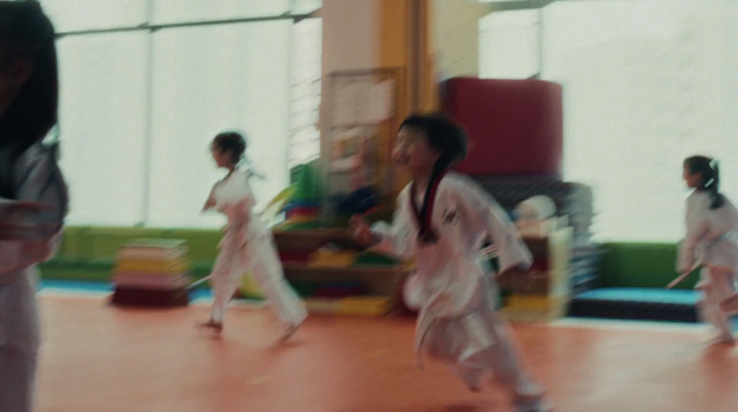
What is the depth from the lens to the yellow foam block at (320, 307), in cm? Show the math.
Edge pixels: (305, 304), (339, 306)
Physical size parallel to the image plane ≈ 28.0 cm
Size in the image = √((339 − 305)² + (306 − 304)²) = 34 px
Focal length ≈ 880 px
Distance from the camera = focal length × physical size ÷ size in the image = 880 × 28.0 ÷ 34 = 724.7 cm
